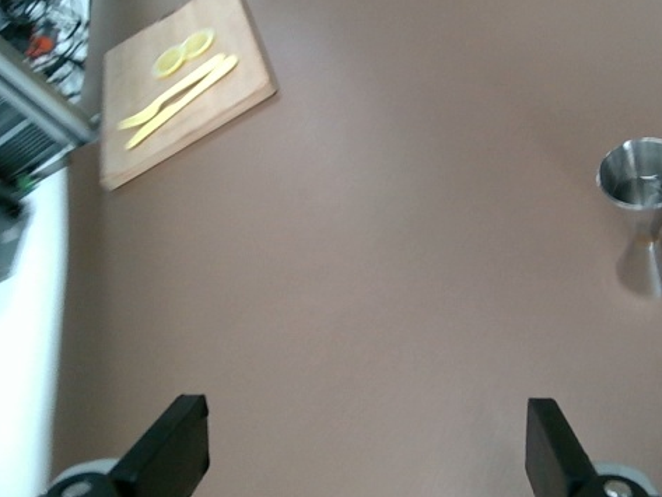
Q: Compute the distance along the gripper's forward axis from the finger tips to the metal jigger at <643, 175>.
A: around 16.4 centimeters
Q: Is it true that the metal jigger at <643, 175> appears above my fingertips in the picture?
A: yes
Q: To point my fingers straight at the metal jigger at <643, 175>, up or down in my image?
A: up
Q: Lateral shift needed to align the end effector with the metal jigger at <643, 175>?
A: right 15.3 centimeters
